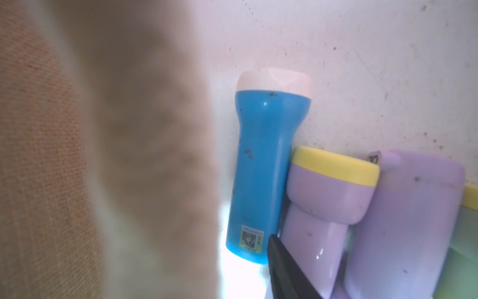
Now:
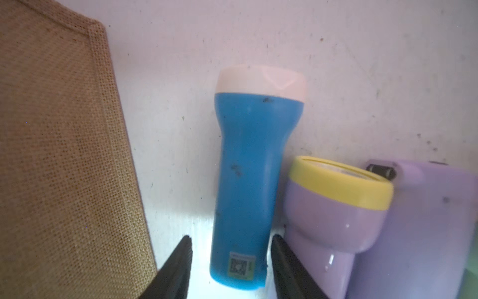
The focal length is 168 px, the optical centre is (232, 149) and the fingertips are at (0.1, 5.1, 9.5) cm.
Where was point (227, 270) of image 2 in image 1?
[239, 242]
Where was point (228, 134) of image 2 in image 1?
[243, 124]
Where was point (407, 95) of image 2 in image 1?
[414, 98]
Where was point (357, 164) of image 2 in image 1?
[361, 157]
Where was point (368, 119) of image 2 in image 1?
[376, 119]
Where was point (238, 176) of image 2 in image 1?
[250, 159]
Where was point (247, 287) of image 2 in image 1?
[256, 260]
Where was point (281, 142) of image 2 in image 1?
[289, 133]
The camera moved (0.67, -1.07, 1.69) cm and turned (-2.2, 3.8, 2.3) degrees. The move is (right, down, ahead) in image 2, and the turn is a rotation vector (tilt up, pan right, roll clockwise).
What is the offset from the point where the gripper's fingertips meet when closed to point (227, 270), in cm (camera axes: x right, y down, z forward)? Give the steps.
In image 1: (239, 242)
Lens distortion: small
Without the rotation = (239, 242) rotated by (2.2, -3.8, -2.3) degrees = (231, 234)
Parallax in y = 234 - 270 = -36 px
Pixels from centre = 234 - 149 = 85 px
Depth = (focal length * move down - pixels from centre * move ahead) / parallax = (168 * (-1.07) - 85 * 1.69) / (-36) = (-179.76 - 143.65) / (-36) = -323.41 / (-36) = 9.0 cm
Right of the camera ~ -0.3 cm
Down from the camera ~ 6.1 cm
From the fingertips = (right, down, depth) - fingertips = (-0.3, 6.1, 9.0) - (0.1, 5.1, 9.5) = (-0.4, 1.0, -0.5) cm
Is that point where the fingertips would close? yes
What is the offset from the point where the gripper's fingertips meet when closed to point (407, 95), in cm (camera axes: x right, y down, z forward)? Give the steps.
In image 1: (414, 98)
Lens distortion: small, but non-square pixels can throw off triangulation
Estimated depth ~ 9.9 cm
Right of the camera ~ 10.4 cm
Down from the camera ~ -3.0 cm
From the fingertips = (right, down, depth) - fingertips = (10.4, -3.0, 9.9) - (0.1, 5.1, 9.5) = (10.3, -8.1, 0.4) cm
Is that point where the fingertips would close? no
